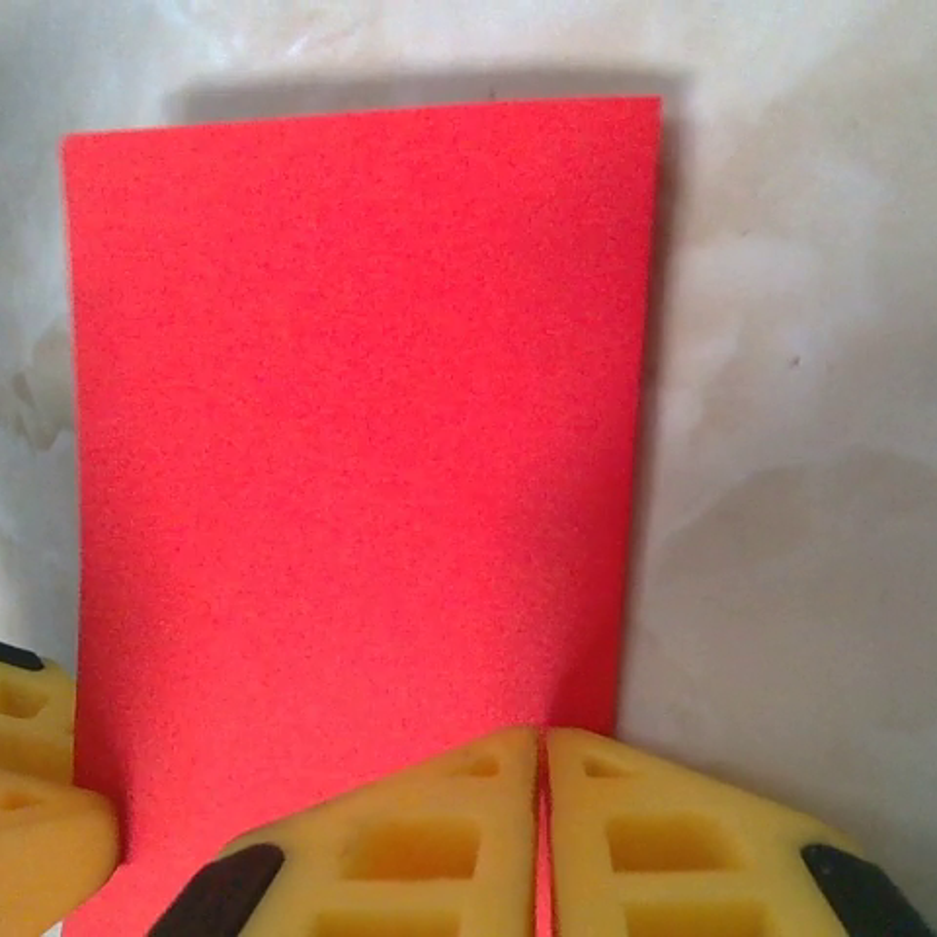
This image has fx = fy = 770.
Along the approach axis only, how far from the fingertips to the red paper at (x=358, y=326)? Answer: 2.7 cm.
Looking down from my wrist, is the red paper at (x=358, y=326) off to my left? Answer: Yes.
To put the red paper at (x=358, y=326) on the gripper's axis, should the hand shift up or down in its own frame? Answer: Up.
